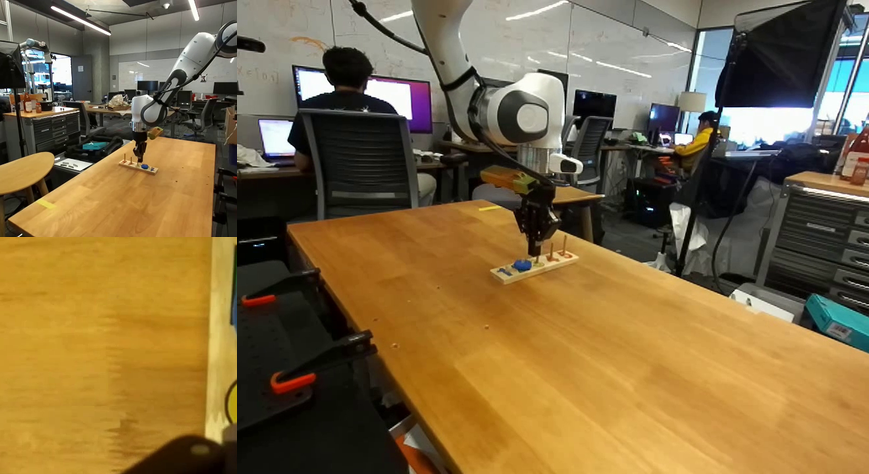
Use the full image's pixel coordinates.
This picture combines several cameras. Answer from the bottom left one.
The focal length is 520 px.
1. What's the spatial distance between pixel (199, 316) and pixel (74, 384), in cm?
Best guess: 5.8cm.
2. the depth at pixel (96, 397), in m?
Somewhere near 0.216m.
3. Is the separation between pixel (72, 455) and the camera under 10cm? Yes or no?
No.
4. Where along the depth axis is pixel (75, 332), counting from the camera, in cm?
I'd estimate 20.8cm.
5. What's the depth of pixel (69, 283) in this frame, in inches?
Its depth is about 7.9in.
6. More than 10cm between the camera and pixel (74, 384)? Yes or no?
Yes.
